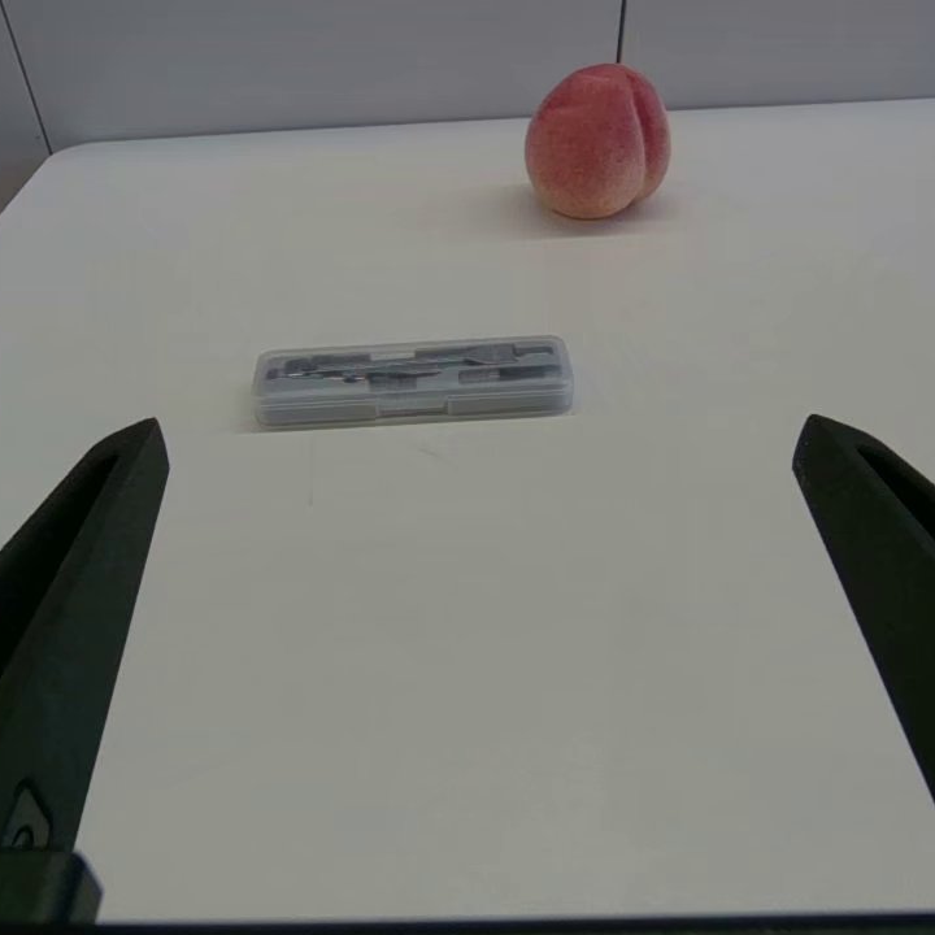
[INFO] width (the peach at (599, 131)): 0.07 m
[INFO] the peach at (599, 131) camera depth: 0.42 m
